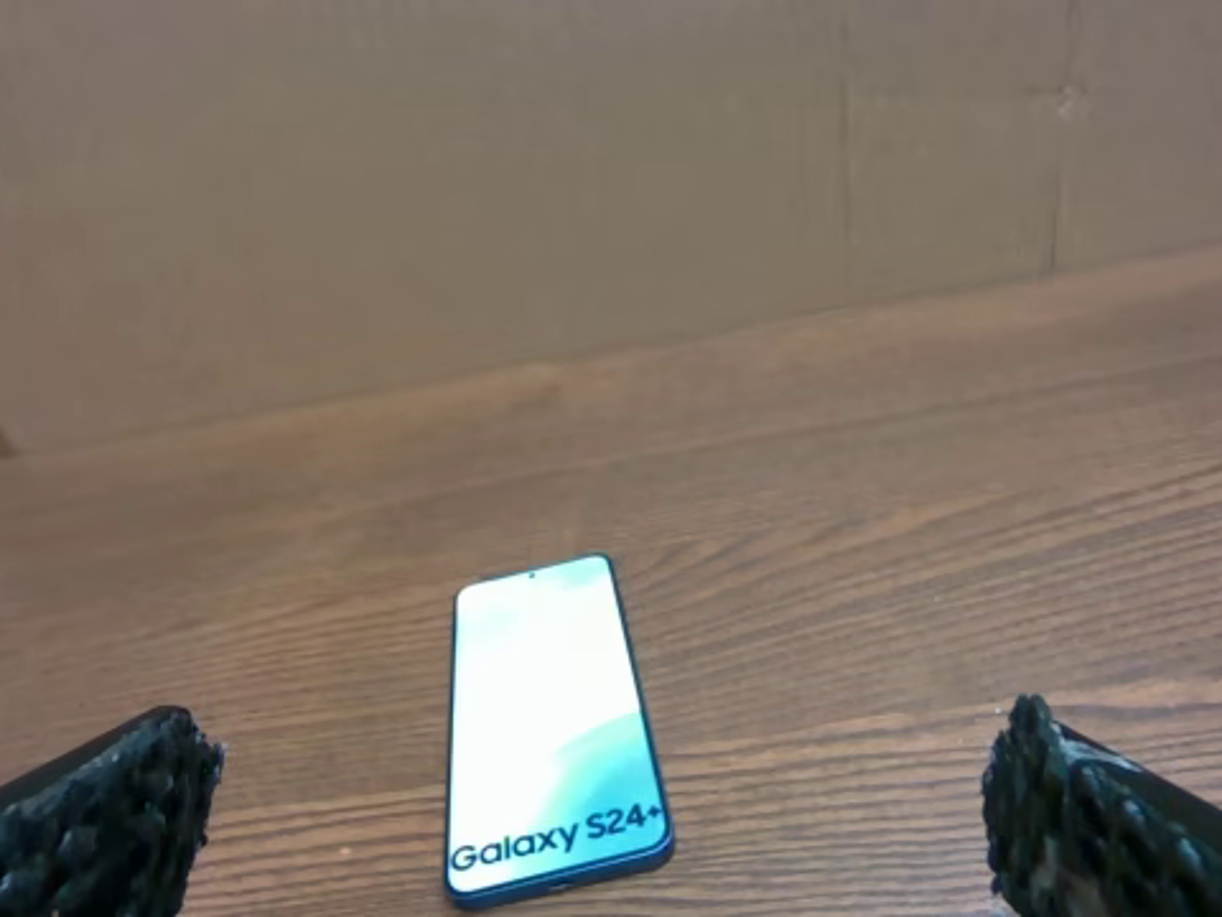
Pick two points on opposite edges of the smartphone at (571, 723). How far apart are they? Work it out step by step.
Real size ≈ 7.4 cm
Edge pixels: (449, 752), (642, 707)
Size in the image = sqrt((642 - 449)^2 + (752 - 707)^2) = 198 px
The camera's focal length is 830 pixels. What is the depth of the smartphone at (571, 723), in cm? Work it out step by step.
Depth = focal length * real size / size in the image = 830 * 7.4 / 198 = 31.0 cm
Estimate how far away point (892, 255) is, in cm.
59.7
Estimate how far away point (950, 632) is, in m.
0.32
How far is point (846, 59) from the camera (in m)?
0.53
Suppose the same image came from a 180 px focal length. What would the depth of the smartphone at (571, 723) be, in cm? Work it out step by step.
Depth = focal length * real size / size in the image = 180 * 7.4 / 198 = 6.7 cm
